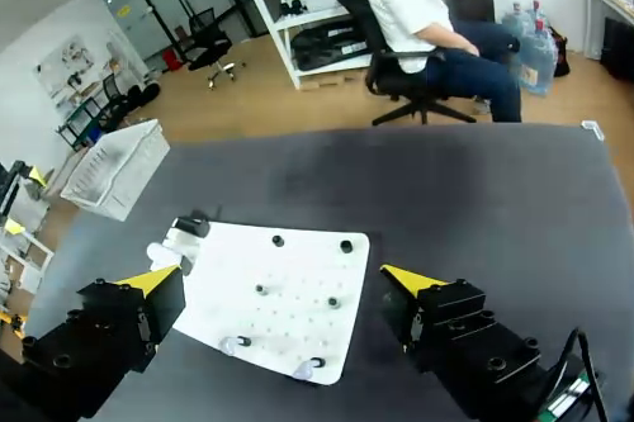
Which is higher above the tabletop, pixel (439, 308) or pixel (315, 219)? pixel (439, 308)
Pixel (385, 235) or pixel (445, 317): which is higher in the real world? pixel (445, 317)
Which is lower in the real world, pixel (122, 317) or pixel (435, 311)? pixel (435, 311)
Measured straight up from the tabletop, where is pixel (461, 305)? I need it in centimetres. 17.8 centimeters
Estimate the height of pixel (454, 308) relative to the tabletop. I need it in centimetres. 17.8 centimeters
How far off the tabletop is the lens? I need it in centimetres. 26.0 centimeters
